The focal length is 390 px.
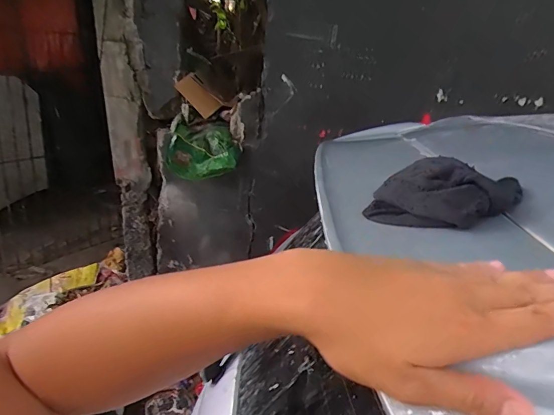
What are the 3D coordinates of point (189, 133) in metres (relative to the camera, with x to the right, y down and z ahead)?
(-0.409, -0.348, 1.841)

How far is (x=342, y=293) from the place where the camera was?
0.726 ft

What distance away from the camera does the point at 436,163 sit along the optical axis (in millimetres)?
423

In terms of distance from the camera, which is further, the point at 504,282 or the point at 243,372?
the point at 243,372

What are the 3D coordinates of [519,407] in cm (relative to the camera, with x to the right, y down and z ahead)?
(12.7, 10.5, 20.7)

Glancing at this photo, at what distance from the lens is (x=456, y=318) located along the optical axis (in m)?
0.220

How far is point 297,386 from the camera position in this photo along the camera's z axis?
1.626 ft

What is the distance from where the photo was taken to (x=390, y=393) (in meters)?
0.220

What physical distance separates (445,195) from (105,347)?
1.089 ft

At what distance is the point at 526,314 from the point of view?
22.8 cm

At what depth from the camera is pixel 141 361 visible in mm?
279

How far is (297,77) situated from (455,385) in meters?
1.574

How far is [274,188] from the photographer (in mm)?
1871

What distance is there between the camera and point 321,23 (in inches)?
61.47

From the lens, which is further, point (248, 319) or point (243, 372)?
point (243, 372)

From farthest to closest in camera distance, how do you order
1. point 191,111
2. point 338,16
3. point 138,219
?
point 138,219 → point 191,111 → point 338,16

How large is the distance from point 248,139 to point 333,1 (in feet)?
2.152

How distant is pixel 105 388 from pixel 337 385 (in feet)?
0.839

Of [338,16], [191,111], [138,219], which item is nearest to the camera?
[338,16]

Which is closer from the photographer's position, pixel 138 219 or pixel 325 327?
pixel 325 327

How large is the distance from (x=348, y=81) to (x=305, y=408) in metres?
1.455

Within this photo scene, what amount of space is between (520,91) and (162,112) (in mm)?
1602

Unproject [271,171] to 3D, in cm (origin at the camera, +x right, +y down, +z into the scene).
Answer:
(-2.4, -16.8, 182.3)
